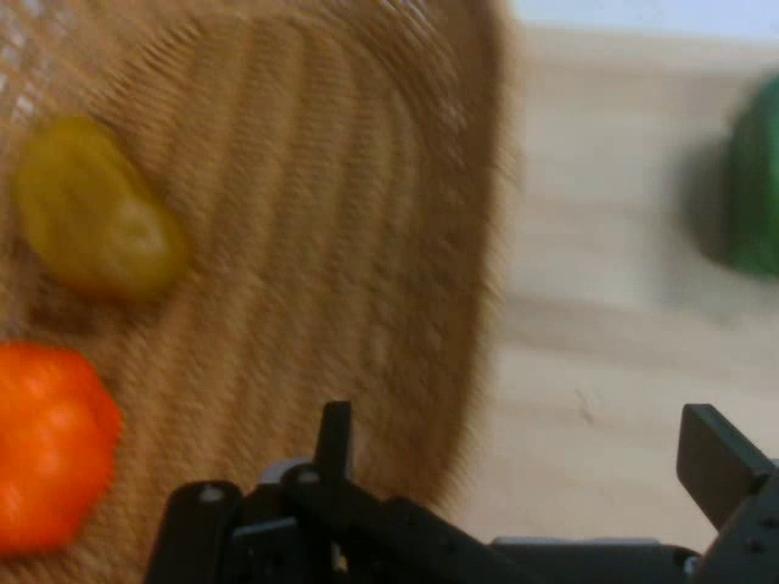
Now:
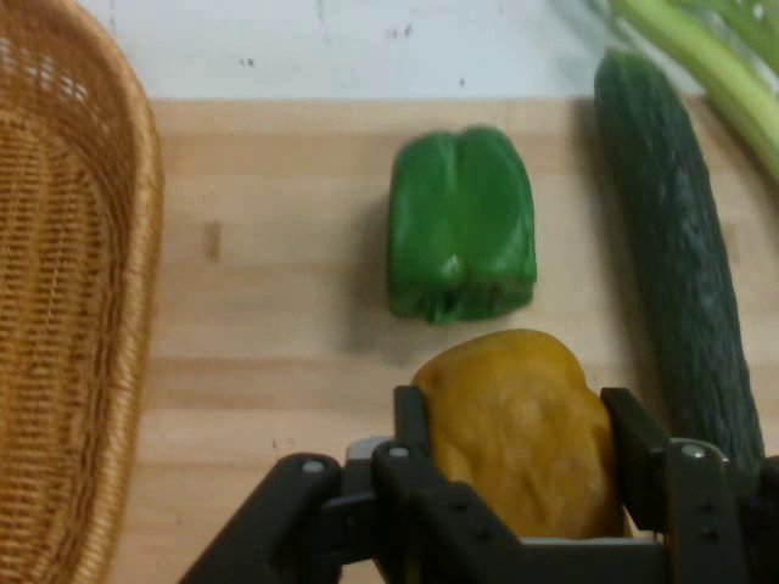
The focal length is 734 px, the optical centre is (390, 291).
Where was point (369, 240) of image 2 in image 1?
[695, 188]
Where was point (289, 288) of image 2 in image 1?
[600, 230]
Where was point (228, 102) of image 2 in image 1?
[542, 29]
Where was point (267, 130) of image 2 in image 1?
[584, 61]
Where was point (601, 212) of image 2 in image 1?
out of view
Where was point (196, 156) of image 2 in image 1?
hidden
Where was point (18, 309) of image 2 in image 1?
[316, 217]
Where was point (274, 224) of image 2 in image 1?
[587, 160]
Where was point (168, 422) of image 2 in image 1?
hidden
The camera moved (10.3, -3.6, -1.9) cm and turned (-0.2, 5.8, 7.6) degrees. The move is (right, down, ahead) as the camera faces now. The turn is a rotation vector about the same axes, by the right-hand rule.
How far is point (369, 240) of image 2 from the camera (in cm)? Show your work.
Match in image 1: (695, 188)
Lens distortion: small
Corrected for the turn = (695, 188) rotated by (0.2, -5.8, -7.6) degrees = (596, 156)
Disparity in x = 596 - 369 = 227 px
Pixels from centre = 596 - 390 = 206 px
Depth = (focal length · move right - pixels from centre · move ahead) / disparity = (734 · 10.3 - 206 · (-1.9)) / 227 = (7560.2 - (-391.4)) / 227 = 7951.6 / 227 = 35.0 cm
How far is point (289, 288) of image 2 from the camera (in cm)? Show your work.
Match in image 1: (600, 230)
Lens distortion: small
Corrected for the turn = (600, 230) rotated by (0.2, -5.8, -7.6) degrees = (512, 207)
Disparity in x = 512 - 289 = 223 px
Pixels from centre = 512 - 390 = 122 px
Depth = (focal length · move right - pixels from centre · move ahead) / disparity = (734 · 10.3 - 122 · (-1.9)) / 223 = (7560.2 - (-231.8)) / 223 = 7792 / 223 = 34.9 cm
